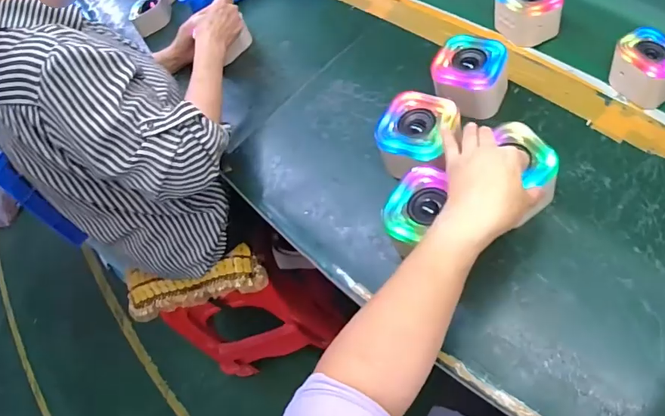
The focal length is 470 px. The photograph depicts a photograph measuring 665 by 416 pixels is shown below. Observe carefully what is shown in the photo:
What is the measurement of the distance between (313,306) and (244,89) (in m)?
0.566

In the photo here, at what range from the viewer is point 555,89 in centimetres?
57.0

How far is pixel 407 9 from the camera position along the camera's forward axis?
0.735 meters

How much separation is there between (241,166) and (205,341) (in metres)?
0.581

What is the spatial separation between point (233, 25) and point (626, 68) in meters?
0.605

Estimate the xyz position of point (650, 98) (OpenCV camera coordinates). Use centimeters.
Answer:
(41.1, -14.3, 49.6)

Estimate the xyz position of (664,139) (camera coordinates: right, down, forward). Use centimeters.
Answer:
(41.5, -8.3, 47.6)

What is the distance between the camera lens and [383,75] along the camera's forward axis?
67.9 centimetres

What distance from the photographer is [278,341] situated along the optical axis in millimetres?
1140

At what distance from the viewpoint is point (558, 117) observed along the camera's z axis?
1.796ft

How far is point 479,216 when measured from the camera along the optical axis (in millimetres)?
381

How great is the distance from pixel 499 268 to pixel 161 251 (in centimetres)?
54.6

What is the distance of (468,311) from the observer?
0.478 meters

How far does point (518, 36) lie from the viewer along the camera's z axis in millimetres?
614

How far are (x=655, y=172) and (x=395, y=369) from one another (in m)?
0.394

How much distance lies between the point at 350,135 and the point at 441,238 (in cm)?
29.0

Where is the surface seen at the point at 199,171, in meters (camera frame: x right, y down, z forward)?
(-0.184, -0.045, 0.618)

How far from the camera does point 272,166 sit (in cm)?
65.6
